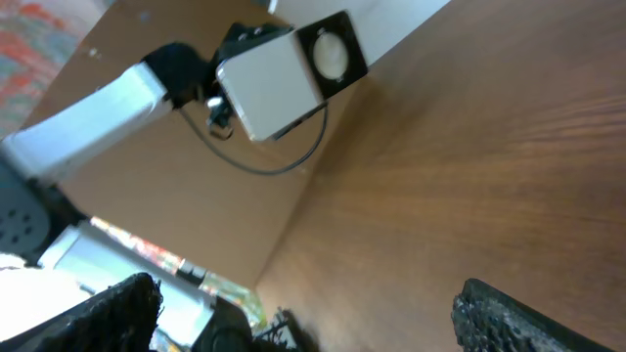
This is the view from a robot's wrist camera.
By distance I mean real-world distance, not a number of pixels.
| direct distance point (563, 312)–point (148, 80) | 18.0 inches. |
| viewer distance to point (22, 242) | 12.9 inches. |
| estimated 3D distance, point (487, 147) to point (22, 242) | 19.9 inches. |
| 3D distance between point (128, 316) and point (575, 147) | 12.5 inches. |
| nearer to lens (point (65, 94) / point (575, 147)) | Point (575, 147). |
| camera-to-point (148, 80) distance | 15.2 inches. |
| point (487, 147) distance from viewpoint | 13.7 inches. |
